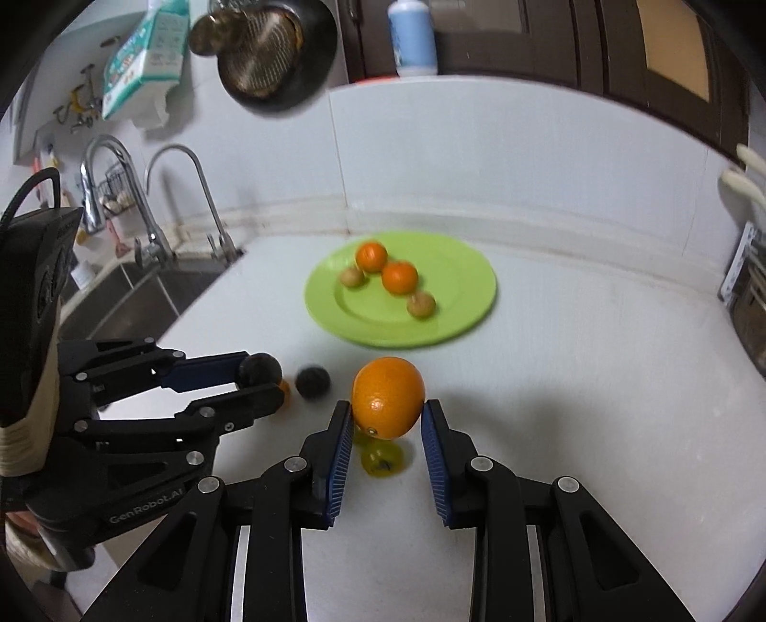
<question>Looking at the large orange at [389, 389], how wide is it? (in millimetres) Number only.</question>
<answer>28</answer>
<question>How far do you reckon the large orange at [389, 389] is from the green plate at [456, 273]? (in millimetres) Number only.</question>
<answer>262</answer>
